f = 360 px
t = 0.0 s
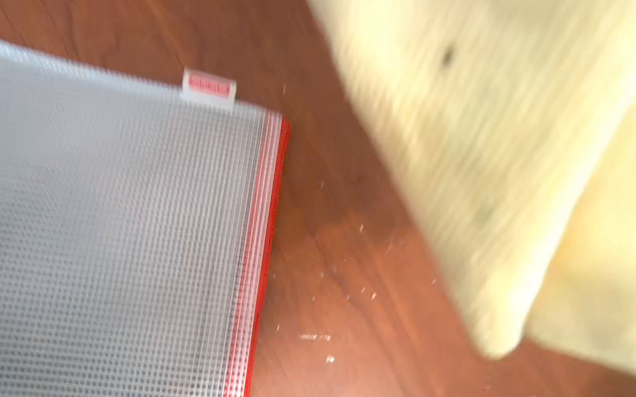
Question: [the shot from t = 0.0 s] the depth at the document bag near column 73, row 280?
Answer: about 18.3 centimeters

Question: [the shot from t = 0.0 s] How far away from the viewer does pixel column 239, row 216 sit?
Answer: about 21.2 centimeters

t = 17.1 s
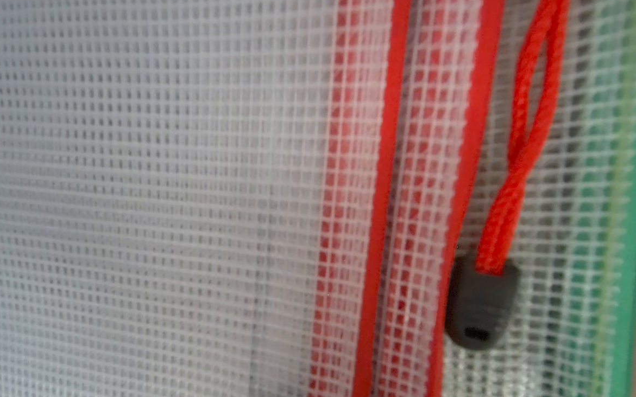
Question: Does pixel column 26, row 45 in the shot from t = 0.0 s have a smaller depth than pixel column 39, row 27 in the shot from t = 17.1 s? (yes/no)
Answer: no

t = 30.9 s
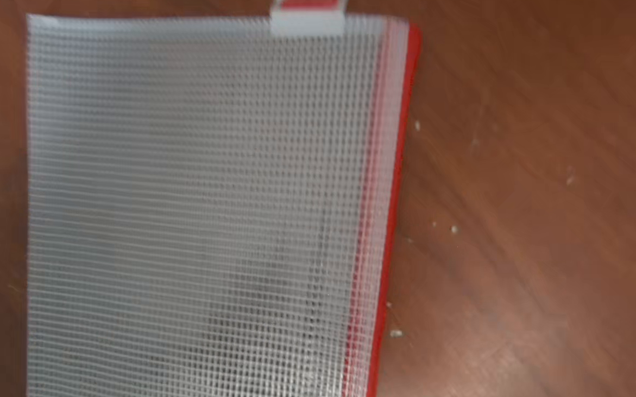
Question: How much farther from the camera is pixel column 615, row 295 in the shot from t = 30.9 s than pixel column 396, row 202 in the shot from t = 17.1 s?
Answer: 5.5 centimeters

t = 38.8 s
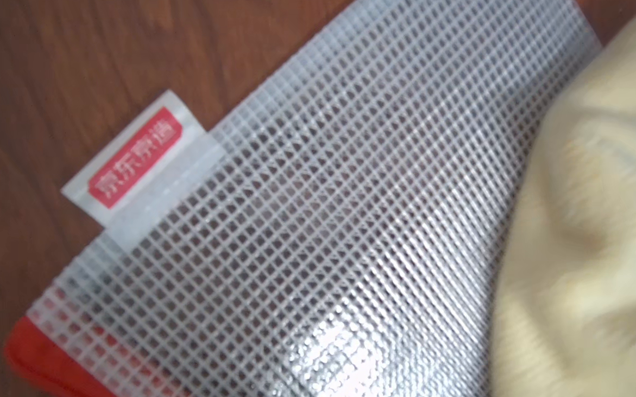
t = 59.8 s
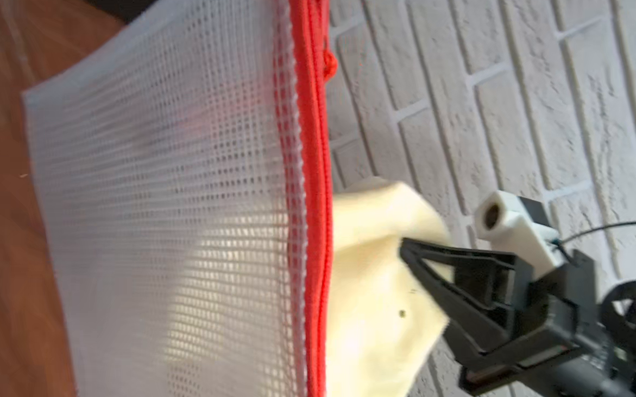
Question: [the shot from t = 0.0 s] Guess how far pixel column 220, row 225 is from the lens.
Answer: about 20.8 centimeters

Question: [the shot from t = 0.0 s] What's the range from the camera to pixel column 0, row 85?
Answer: about 19.9 centimeters

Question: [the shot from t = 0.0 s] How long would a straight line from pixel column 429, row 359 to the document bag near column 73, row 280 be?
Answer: about 20.6 centimeters

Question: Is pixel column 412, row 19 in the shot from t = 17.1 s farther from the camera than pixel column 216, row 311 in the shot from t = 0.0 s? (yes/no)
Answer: no

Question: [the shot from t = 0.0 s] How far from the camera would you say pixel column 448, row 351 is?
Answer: about 22.4 centimeters

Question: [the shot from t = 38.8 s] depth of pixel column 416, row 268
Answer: about 10.3 centimeters

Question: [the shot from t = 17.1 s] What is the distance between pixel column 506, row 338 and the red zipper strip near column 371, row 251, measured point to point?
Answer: about 3.7 centimeters

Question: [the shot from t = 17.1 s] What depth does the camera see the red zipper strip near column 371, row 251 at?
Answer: about 8.8 centimeters

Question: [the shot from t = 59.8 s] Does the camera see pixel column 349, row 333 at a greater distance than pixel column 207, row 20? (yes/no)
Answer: yes

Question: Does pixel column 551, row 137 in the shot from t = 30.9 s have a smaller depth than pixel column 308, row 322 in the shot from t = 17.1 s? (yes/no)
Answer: no

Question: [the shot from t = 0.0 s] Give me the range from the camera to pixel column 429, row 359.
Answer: about 22.0 centimeters

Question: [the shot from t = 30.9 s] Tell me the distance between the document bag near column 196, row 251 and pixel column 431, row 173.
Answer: about 11.2 centimeters

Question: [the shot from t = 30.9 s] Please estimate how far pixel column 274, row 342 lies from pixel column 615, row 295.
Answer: about 14.3 centimeters

